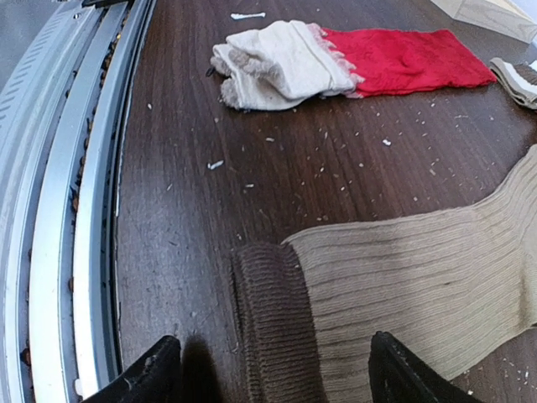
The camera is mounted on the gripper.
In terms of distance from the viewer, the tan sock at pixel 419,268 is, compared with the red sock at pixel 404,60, closer.
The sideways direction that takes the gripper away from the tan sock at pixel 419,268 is left.
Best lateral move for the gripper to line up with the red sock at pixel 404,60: right.
